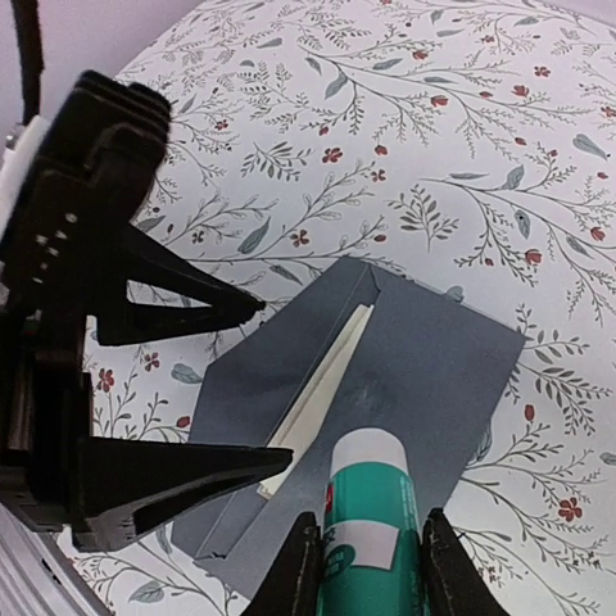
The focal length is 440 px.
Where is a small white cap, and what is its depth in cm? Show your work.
Location: (359, 445)
Edge pixels: (332, 454), (403, 449)
Apparent size = sqrt((403 - 332)^2 + (454 - 449)^2) = 71 px
Real size ≈ 1.9 cm
Distance from the camera = focal length * real size / apparent size = 440 * 1.9 / 71 = 11.8 cm
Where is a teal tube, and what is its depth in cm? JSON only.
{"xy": [371, 519], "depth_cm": 8.6}
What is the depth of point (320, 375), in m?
0.254
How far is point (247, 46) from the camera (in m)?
0.431
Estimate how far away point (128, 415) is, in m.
0.275
